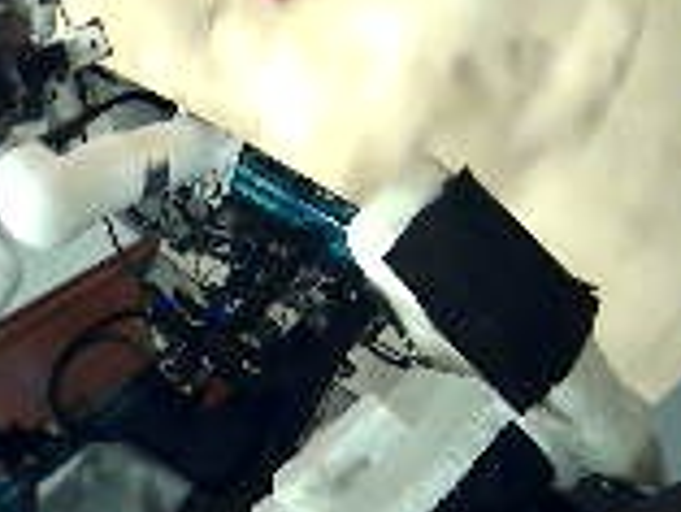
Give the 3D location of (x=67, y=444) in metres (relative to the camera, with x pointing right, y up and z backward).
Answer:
(-0.476, -0.393, -0.442)

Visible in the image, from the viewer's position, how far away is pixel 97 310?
1.354 meters

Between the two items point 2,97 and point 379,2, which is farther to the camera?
point 379,2

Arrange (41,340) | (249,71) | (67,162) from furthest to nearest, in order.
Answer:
(41,340)
(249,71)
(67,162)

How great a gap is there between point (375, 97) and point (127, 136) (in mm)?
295

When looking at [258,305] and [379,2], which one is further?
[258,305]

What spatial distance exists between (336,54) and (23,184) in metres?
0.347

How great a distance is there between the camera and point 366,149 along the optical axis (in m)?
0.354

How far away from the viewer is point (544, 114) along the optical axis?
278 millimetres

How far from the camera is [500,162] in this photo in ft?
1.034

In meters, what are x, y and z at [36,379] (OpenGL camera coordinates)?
(-1.271, -0.632, -1.020)

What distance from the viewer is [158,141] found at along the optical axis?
348 mm

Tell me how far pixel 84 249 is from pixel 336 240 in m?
1.685

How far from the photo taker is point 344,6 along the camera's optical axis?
0.278 metres

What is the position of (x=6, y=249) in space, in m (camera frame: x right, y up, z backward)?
(-0.321, -0.010, -0.215)

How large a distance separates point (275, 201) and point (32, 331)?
1.492 m

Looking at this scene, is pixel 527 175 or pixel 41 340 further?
pixel 41 340

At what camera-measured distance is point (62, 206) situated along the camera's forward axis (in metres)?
0.236

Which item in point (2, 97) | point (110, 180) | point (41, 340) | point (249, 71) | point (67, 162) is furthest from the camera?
point (41, 340)

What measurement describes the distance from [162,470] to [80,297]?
4.170 feet

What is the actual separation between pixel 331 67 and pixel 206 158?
0.228 m

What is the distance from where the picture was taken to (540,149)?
0.970ft

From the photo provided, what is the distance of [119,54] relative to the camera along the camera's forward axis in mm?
382
